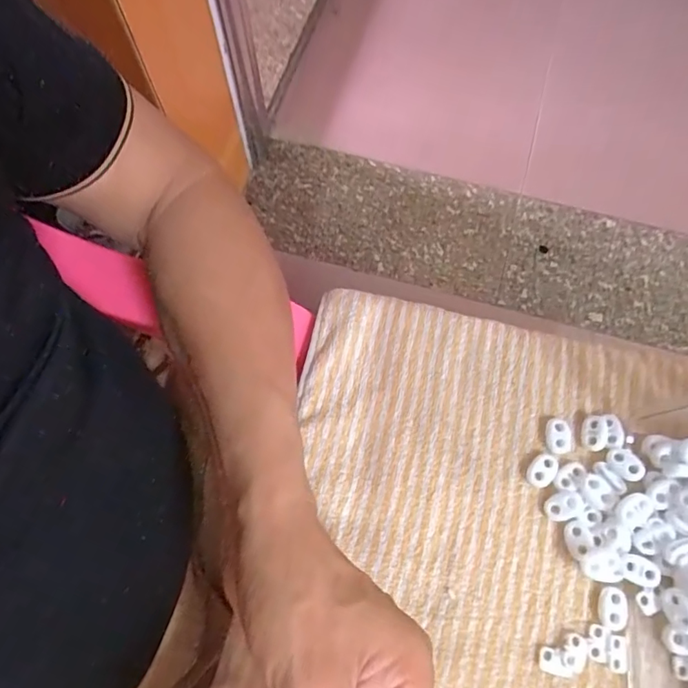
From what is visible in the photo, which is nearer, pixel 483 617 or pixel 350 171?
pixel 483 617

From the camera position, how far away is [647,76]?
821 mm

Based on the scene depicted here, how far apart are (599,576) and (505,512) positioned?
0.06 m

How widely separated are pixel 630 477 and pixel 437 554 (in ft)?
0.42

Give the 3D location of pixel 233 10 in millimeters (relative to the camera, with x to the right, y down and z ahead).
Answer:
(-148, -446, 689)

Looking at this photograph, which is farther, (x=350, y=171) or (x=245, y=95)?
(x=350, y=171)

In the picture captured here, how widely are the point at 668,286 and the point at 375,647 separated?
985 mm

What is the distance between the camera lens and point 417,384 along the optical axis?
0.35 m

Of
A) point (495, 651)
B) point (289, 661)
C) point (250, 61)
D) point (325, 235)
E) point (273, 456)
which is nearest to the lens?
point (289, 661)

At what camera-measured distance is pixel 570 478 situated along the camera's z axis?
32.1 cm

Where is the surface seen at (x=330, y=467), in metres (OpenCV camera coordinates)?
(-0.009, 0.078, 0.327)

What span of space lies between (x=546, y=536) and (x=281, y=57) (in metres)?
1.00

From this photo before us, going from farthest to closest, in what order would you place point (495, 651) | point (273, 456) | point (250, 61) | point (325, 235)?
point (325, 235)
point (250, 61)
point (495, 651)
point (273, 456)

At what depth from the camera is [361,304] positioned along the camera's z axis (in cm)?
36.3

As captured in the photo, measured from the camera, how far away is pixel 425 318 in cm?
36.2

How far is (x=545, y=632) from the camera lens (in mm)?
296

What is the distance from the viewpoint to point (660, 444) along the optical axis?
0.32m

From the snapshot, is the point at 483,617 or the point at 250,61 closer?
the point at 483,617

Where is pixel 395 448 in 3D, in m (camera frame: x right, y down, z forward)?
(0.033, 0.067, 0.331)

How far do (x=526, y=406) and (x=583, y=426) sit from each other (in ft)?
0.12

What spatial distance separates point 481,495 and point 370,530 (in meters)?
0.07

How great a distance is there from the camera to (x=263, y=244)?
318 millimetres

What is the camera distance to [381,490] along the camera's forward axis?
0.32m
